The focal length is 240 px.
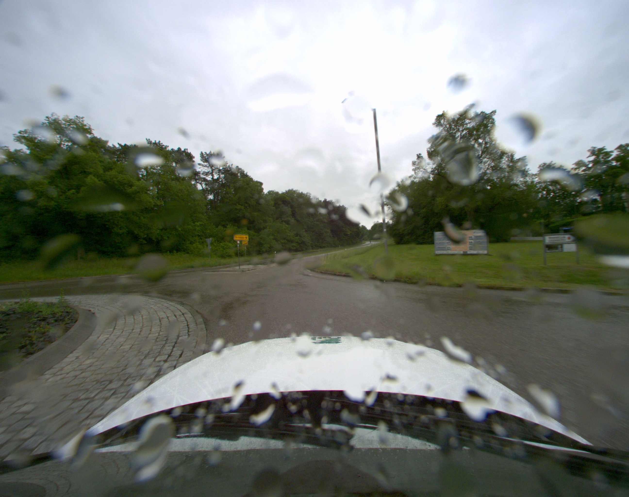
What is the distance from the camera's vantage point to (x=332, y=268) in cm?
1387

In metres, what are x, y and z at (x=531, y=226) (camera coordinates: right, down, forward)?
(53.74, -5.25, 59.41)

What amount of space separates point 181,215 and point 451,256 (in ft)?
103

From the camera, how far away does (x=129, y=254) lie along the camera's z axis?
28.3m

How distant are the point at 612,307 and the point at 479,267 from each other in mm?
6564

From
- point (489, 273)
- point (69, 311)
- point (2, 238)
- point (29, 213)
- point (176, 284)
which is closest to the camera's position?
point (69, 311)

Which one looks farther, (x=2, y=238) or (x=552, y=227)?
(x=552, y=227)

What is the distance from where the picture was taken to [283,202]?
228 feet

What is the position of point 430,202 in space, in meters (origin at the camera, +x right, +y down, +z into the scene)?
(22.71, -8.81, 47.73)

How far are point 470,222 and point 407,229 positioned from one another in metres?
15.4

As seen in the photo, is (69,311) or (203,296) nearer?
(69,311)

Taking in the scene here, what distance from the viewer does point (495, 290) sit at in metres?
7.40

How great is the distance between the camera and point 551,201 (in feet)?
166

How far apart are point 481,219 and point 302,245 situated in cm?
3645

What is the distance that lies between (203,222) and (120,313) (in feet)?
116

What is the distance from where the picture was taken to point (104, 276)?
1756 centimetres

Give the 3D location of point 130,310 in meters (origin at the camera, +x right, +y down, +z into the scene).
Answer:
(-5.39, 1.78, 6.74)

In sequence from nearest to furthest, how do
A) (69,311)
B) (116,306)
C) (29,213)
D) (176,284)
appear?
(69,311) → (116,306) → (176,284) → (29,213)

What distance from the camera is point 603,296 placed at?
6.14 m

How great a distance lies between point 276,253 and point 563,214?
61.0 meters

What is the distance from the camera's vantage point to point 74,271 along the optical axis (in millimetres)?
17772

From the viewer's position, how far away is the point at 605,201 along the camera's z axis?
44.4m

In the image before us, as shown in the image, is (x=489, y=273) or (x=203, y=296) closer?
(x=203, y=296)
